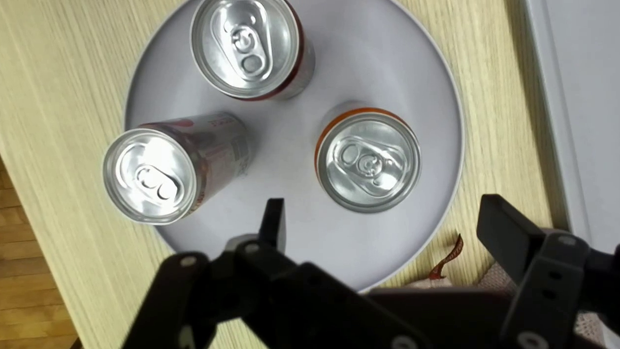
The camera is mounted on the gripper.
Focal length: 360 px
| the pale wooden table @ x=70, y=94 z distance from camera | 30 cm |
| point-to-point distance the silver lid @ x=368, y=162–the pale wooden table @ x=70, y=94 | 26 cm |
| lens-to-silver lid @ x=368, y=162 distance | 19 cm |
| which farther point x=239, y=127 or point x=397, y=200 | point x=239, y=127 |
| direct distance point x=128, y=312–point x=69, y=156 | 15 cm |
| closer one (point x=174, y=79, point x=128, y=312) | point x=174, y=79 |
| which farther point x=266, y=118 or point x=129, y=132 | point x=266, y=118 |
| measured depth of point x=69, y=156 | 31 cm |
